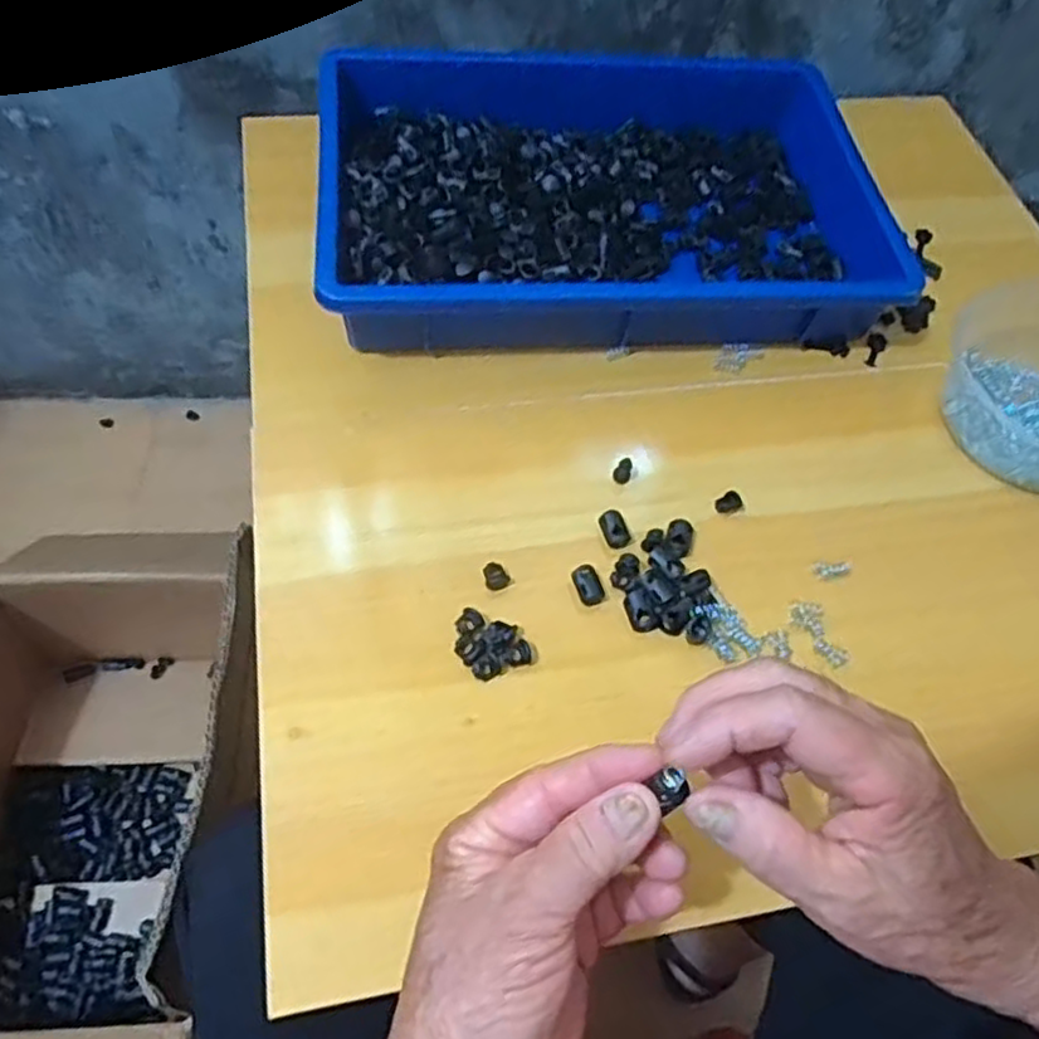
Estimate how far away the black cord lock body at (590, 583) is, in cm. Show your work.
Edge pixels: (580, 565), (596, 605)
True size ~ 2.3 cm
Size in the image = sqrt((596 - 580)**2 + (605 - 565)**2) = 43 px
Focal length ~ 830 px
Distance from the camera = focal length * true size / size in the image = 830 * 2.3 / 43 = 44.4 cm
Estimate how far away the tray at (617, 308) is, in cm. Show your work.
Edge pixels: (316, 246), (917, 258)
True size ~ 40.9 cm
Size in the image = sqrt((917 - 316)**2 + (258 - 246)**2) = 601 px
Distance from the camera = focal length * true size / size in the image = 830 * 40.9 / 601 = 56.5 cm
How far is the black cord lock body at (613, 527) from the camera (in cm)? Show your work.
Edge pixels: (605, 511), (624, 548)
True size ~ 2.3 cm
Size in the image = sqrt((624 - 605)**2 + (548 - 511)**2) = 42 px
Distance from the camera = focal length * true size / size in the image = 830 * 2.3 / 42 = 45.5 cm
